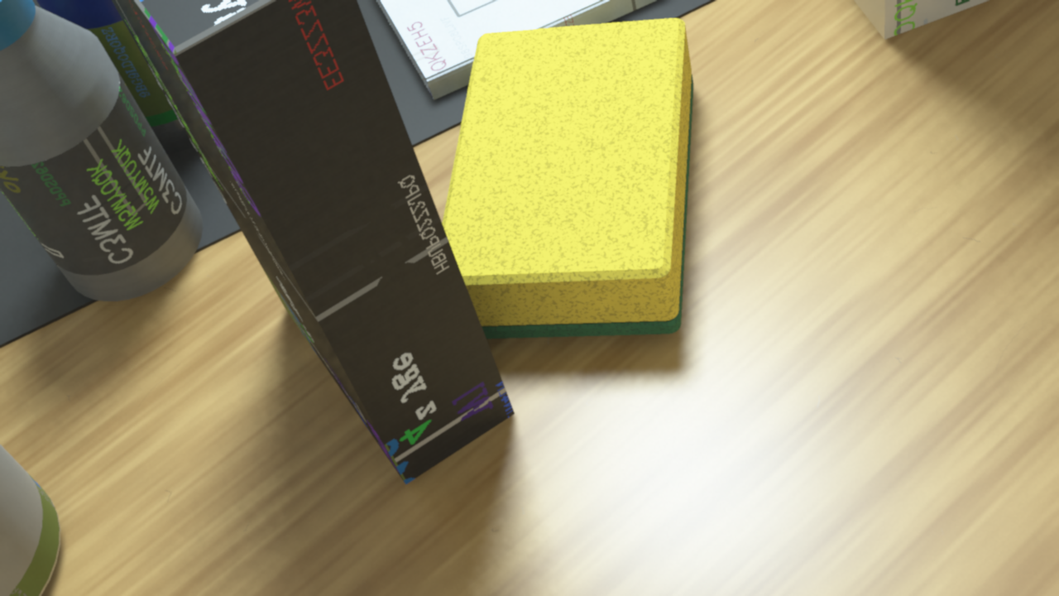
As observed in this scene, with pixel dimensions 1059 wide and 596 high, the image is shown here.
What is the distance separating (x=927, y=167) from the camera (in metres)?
0.44

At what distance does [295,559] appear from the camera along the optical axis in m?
0.40

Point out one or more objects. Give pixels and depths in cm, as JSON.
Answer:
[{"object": "sponge", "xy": [575, 180], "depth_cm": 42.5}]

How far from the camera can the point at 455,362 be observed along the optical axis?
1.255ft

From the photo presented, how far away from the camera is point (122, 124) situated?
1.427 ft

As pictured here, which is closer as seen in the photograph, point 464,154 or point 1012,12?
point 464,154

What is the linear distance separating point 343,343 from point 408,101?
178mm

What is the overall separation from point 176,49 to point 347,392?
159mm

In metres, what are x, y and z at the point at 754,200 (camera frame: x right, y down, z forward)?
(0.074, -0.032, 0.448)

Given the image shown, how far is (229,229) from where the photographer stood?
1.595 ft

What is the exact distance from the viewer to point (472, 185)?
0.43 meters

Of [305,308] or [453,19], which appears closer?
[305,308]

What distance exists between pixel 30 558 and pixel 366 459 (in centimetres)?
10.2

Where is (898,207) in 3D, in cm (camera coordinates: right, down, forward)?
(11.8, -2.9, 43.4)

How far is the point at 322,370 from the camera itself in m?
0.44

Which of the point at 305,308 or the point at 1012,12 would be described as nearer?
the point at 305,308

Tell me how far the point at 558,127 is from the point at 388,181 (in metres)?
0.13

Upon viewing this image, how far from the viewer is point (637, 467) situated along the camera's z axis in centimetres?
39.5
